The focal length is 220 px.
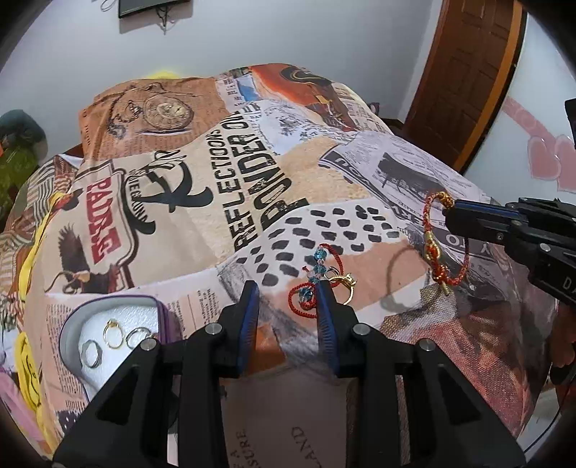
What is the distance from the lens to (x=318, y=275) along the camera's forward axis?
0.437 feet

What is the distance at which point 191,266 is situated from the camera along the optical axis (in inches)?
6.77

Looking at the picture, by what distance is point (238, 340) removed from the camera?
7.4 centimetres

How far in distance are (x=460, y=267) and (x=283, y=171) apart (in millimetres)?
200

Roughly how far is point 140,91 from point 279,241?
0.545 meters

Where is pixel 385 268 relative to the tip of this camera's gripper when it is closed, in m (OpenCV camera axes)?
(0.068, -0.009, 0.012)

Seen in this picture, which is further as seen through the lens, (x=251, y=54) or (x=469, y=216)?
(x=251, y=54)

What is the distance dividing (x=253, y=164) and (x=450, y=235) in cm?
23.0

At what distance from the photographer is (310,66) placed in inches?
47.21

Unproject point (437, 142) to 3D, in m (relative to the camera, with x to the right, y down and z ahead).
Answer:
(1.334, -0.806, 1.537)

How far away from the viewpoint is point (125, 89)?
13.64 inches

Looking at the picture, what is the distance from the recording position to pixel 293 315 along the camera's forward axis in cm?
11.6

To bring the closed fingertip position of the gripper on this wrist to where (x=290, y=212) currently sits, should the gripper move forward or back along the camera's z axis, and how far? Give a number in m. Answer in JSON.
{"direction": "forward", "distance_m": 0.034}

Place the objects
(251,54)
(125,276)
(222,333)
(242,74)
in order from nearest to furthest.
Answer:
(222,333), (125,276), (242,74), (251,54)

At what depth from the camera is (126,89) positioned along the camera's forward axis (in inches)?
13.66

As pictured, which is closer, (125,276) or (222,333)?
(222,333)

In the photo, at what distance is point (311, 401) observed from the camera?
0.087 metres

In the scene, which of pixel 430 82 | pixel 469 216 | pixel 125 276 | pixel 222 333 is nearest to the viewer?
pixel 222 333

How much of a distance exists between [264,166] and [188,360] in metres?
0.216

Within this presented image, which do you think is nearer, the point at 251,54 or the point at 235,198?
the point at 235,198

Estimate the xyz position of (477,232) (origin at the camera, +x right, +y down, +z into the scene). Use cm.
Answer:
(11.2, 0.0, 9.6)

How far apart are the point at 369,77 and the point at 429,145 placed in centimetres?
82.2

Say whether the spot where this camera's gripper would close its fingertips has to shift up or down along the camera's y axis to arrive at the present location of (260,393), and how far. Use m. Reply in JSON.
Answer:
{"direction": "down", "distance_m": 0.046}

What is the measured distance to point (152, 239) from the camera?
0.177 metres

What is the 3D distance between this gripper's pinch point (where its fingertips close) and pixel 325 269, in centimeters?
2.6

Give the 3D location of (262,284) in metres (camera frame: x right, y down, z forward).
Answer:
(-0.016, 0.031, 0.128)

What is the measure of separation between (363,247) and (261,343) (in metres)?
0.095
